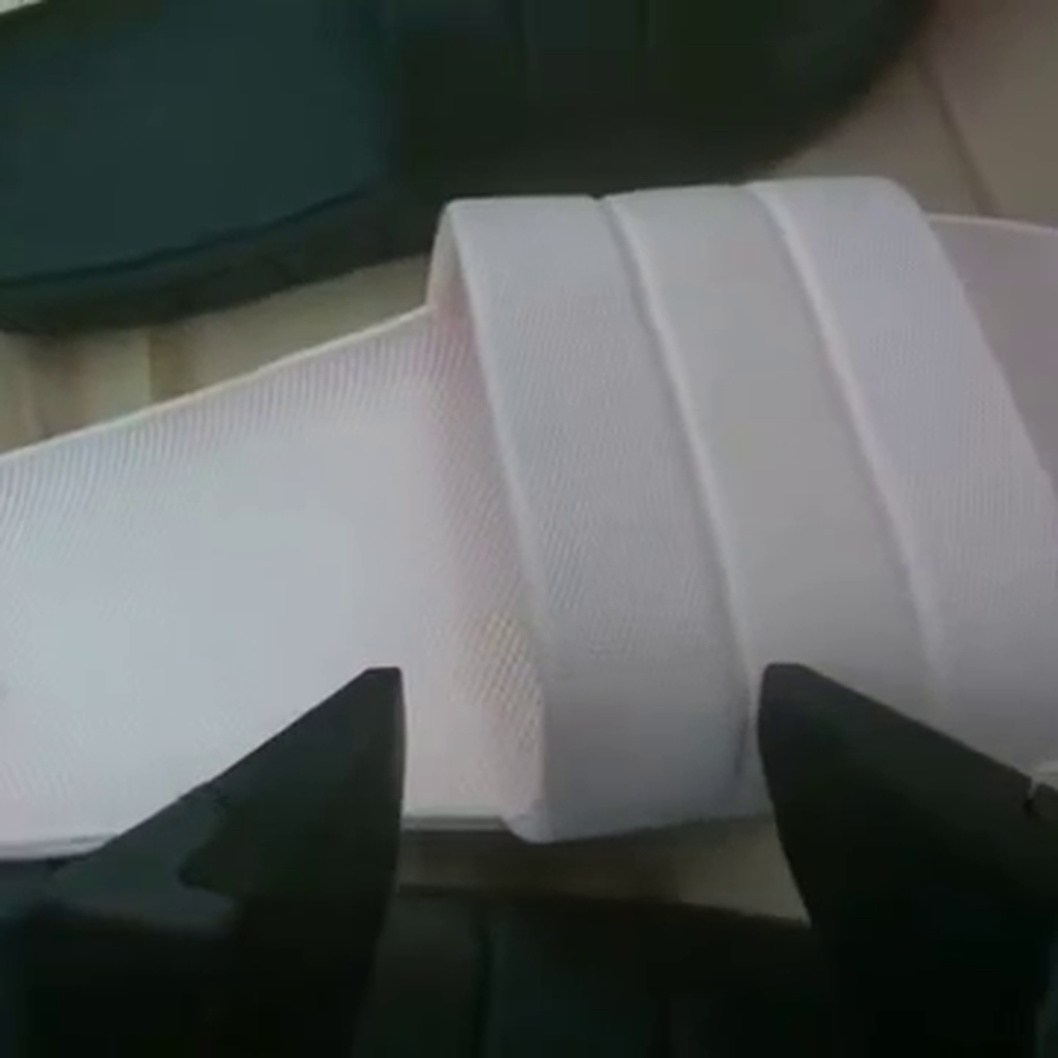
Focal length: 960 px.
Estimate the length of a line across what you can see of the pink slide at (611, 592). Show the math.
Actual size ≈ 8.6 cm
Edge pixels: (585, 198), (628, 829)
Size in the image = √((628 − 585)² + (829 − 198)²) = 632 px
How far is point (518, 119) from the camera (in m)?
0.175
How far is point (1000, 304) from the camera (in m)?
0.155
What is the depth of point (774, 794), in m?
0.102
